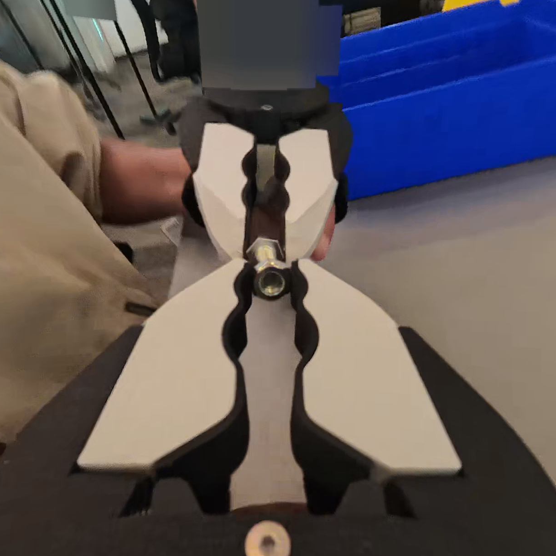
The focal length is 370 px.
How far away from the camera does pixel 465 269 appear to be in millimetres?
308

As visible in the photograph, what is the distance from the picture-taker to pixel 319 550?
0.047m

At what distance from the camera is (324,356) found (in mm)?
85

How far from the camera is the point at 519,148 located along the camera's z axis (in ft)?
1.246

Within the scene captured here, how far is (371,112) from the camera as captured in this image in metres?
0.328

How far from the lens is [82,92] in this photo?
3611mm

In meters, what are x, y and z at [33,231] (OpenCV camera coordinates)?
(-0.191, -0.036, 0.285)

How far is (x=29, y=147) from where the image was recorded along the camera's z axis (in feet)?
1.005

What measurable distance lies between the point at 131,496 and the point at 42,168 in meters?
0.332

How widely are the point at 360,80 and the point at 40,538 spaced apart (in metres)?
0.555

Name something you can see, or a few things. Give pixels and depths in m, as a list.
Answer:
- nut [271, 283]: 0.128 m

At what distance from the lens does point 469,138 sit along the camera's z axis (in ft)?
1.193

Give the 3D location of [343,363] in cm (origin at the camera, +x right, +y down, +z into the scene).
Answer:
(1.5, 2.0, 8.3)
